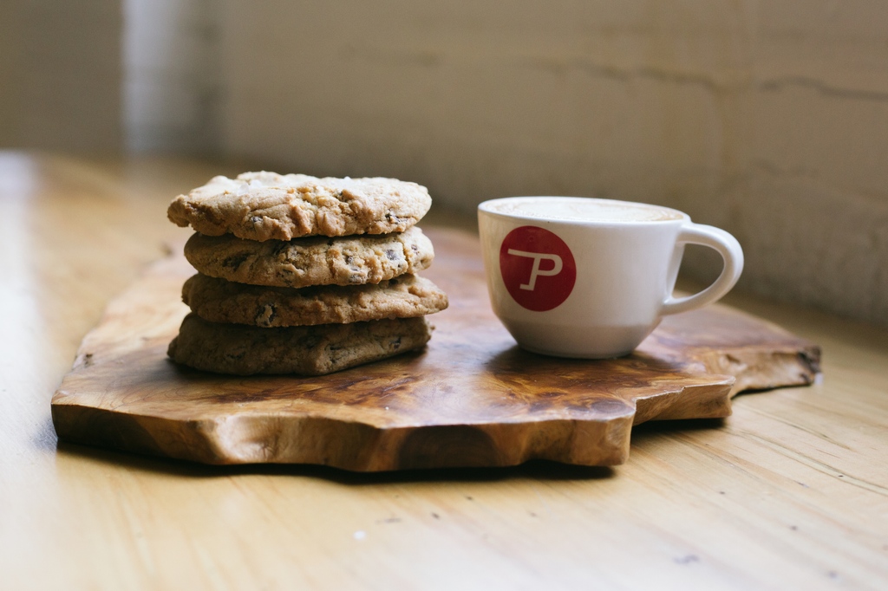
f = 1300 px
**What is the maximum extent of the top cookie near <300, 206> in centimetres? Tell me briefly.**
around 10.5cm

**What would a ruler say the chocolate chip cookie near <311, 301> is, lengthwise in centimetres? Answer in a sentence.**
It's 10.5cm long.

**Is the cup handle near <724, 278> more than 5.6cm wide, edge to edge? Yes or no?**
no

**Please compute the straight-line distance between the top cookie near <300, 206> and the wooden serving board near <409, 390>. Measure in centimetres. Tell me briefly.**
Close to 8.4cm.

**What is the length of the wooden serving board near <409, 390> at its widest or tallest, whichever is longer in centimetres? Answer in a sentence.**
It's 29.9cm long.

